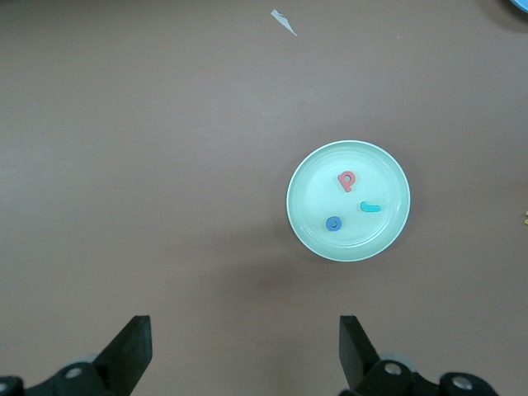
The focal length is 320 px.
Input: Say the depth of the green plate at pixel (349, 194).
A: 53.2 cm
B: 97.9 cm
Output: A
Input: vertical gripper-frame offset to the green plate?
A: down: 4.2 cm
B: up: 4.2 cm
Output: B
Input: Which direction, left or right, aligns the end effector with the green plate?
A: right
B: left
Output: A
